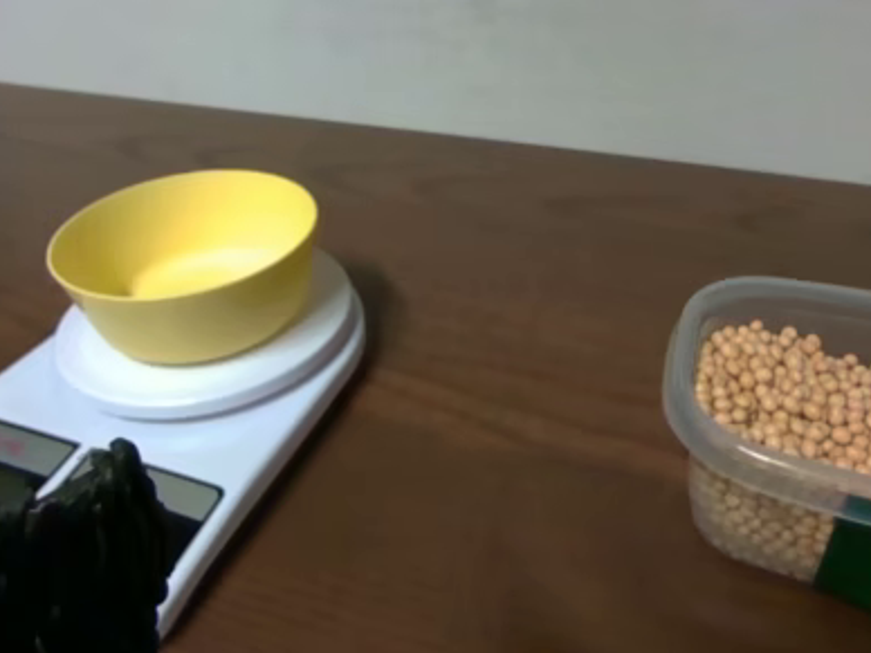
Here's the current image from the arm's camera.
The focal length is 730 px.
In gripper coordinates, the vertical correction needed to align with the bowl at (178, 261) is 9.2 cm down.
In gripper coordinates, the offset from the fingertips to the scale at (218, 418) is 12.5 cm to the left, 12.8 cm down and 18.6 cm forward.
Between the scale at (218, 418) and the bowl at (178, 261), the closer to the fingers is the scale.
